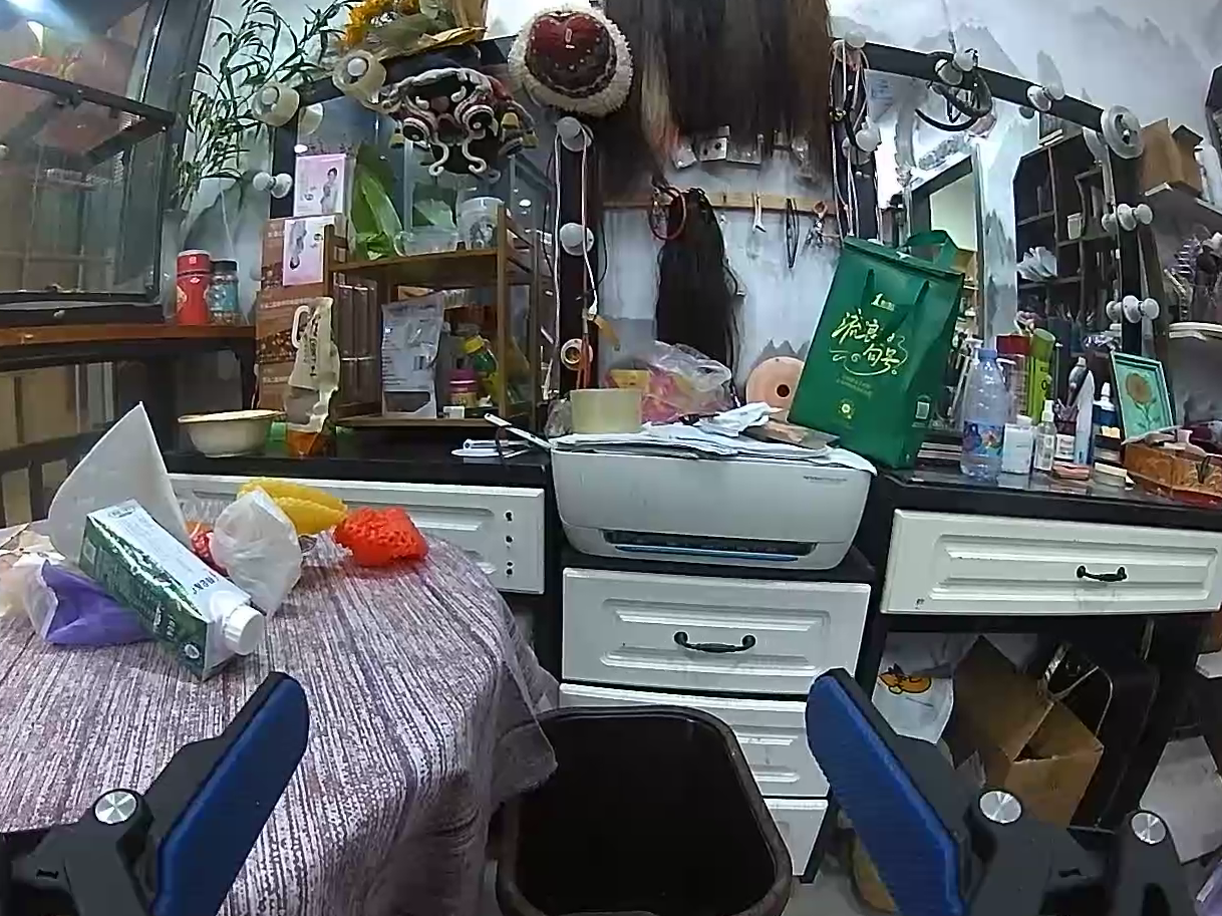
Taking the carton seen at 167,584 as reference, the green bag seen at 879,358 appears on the right side in the photo.
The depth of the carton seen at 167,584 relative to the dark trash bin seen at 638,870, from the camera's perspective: closer.
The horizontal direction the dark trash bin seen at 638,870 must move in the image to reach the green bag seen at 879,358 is right.
